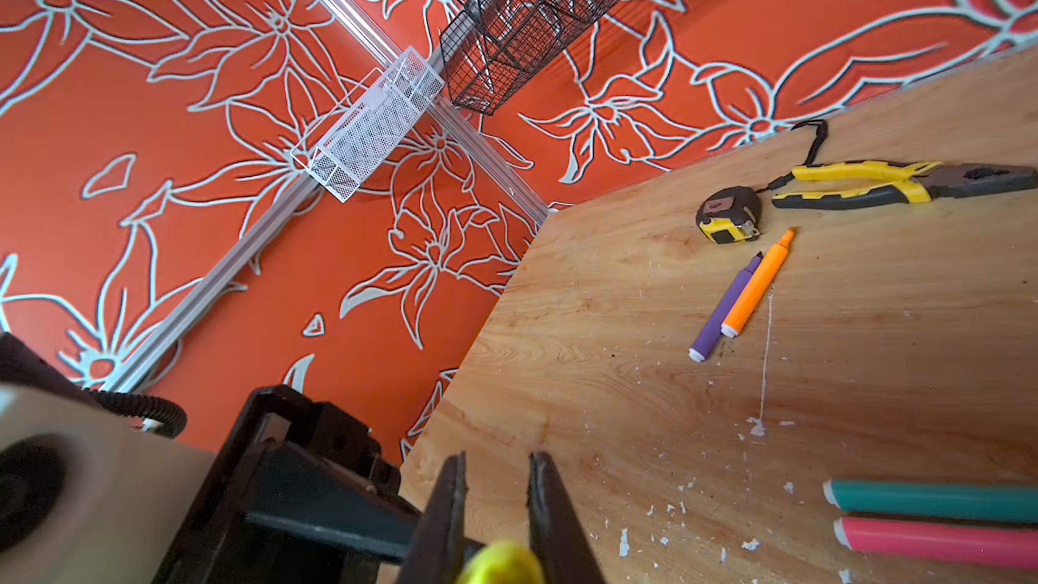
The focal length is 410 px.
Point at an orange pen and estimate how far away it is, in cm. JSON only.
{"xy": [757, 284], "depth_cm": 39.0}
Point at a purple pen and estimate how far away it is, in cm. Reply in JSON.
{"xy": [723, 308], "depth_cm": 40.0}
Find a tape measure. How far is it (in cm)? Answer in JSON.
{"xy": [727, 214], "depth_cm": 45.2}
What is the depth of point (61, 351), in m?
0.57
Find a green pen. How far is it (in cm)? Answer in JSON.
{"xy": [952, 503], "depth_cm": 21.4}
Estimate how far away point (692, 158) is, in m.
0.66
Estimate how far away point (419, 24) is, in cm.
76.5
